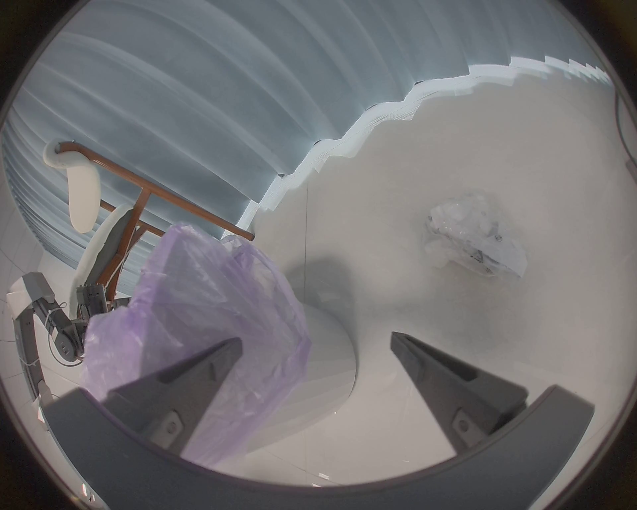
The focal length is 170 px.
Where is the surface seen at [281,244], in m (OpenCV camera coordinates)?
(-0.098, -0.027, 0.462)

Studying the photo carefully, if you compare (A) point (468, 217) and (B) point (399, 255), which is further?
(B) point (399, 255)

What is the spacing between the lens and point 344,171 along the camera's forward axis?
0.42m

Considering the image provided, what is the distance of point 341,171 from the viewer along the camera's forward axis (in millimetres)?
432

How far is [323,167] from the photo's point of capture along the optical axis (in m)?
0.50

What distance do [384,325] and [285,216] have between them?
0.41 meters

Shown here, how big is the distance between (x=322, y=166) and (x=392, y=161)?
24.7 cm

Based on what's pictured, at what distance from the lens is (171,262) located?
0.09m

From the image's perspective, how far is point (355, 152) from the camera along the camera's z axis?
43.0cm

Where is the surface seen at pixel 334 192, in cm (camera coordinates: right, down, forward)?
(4.1, -15.3, 41.0)

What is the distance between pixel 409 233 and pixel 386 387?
22.1 centimetres

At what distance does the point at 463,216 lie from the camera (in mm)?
146

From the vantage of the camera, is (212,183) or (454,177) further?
(212,183)

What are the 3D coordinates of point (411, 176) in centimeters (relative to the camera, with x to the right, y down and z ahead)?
(17.6, -14.6, 28.3)

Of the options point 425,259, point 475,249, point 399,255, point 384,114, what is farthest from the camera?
point 384,114

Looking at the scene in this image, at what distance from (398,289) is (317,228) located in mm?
234

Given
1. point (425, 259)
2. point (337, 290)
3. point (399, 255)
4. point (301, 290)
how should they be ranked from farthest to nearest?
point (301, 290)
point (337, 290)
point (399, 255)
point (425, 259)

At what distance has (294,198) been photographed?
1.753 feet

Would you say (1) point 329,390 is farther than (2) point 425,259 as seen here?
No

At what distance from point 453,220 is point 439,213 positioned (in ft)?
0.06

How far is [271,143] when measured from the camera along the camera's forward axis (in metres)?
0.46

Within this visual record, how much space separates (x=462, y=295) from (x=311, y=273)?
0.26 meters

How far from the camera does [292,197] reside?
54.5 centimetres
